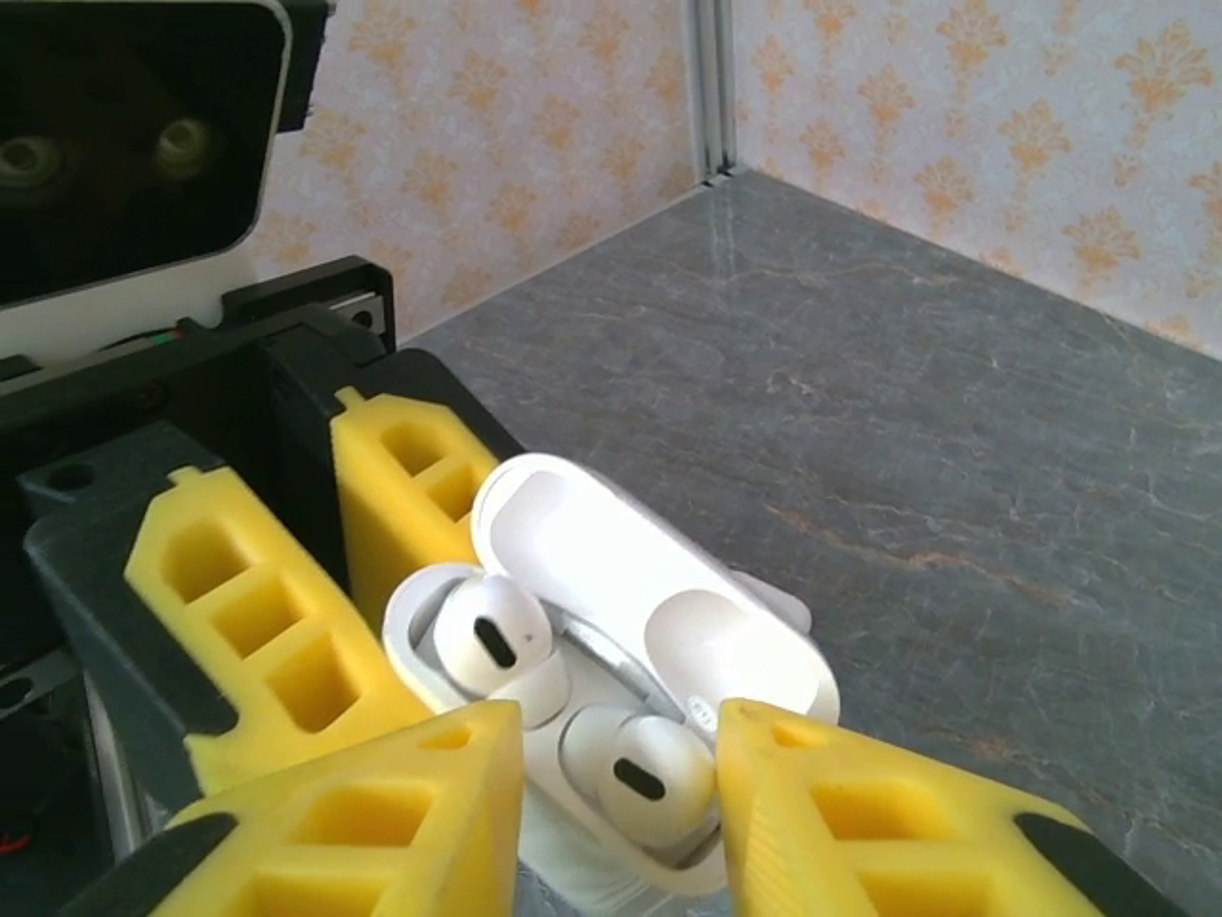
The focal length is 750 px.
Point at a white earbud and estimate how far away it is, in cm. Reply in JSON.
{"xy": [646, 768], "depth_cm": 9.4}
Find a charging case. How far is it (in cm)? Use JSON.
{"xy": [718, 635], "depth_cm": 10.4}
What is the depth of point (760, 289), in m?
0.653
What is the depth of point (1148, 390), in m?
0.501
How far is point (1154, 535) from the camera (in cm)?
42.5
